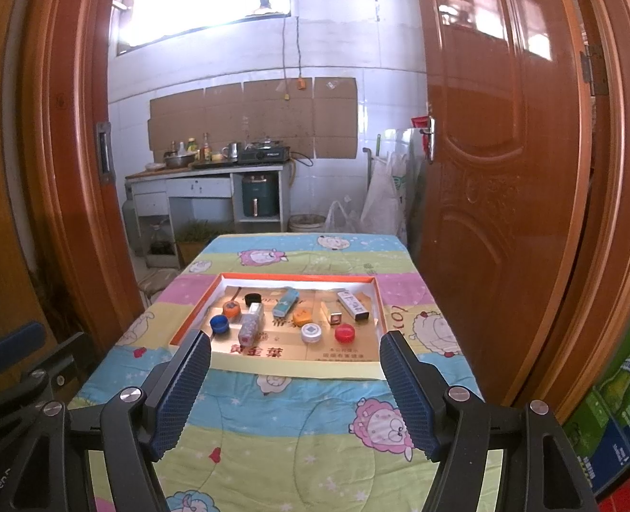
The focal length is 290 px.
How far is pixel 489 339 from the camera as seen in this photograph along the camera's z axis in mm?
684

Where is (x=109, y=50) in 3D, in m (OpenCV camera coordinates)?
(-2.016, -2.083, 1.856)

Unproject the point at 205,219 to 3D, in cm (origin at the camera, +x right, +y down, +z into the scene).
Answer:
(-86.7, -29.3, 221.8)

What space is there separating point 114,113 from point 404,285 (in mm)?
2954

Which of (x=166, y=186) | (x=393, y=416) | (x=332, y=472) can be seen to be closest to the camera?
(x=332, y=472)

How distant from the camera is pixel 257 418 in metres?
0.293

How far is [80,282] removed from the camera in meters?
0.333

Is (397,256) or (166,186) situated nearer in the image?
(397,256)

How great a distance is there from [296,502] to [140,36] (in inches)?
128.36

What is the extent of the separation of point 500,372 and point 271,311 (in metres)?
0.603

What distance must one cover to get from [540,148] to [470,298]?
505 millimetres

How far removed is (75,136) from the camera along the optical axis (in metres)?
0.290

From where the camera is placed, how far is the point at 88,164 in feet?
1.059

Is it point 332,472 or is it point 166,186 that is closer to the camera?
point 332,472

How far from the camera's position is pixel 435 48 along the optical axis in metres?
0.853

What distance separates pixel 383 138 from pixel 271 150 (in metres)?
0.943

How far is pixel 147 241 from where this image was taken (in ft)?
6.896

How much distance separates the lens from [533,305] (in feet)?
1.660

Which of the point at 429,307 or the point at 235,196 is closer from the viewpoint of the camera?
the point at 429,307

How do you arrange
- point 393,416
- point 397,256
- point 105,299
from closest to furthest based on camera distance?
point 393,416
point 105,299
point 397,256

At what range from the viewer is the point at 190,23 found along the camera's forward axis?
181.5cm

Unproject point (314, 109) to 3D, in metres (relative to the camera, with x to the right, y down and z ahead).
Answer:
(0.010, -1.131, 2.091)

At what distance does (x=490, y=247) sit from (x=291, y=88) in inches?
77.04
